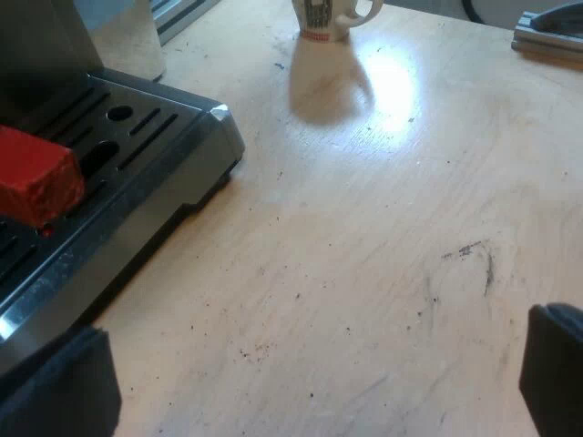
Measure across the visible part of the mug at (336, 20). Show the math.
Real size ≈ 7.1 cm
Edges: (298, 20), (369, 20)
Apparent size = 369 − 298 = 71 px
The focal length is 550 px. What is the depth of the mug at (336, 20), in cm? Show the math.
Depth = focal length × real size / apparent size = 550 × 7.1 / 71 = 55.0 cm
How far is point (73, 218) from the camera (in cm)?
33.1
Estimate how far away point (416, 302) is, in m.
0.348
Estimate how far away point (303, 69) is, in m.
0.525
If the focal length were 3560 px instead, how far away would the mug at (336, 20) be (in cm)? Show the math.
Depth = focal length × real size / apparent size = 3560 × 7.1 / 71 = 356.0 cm
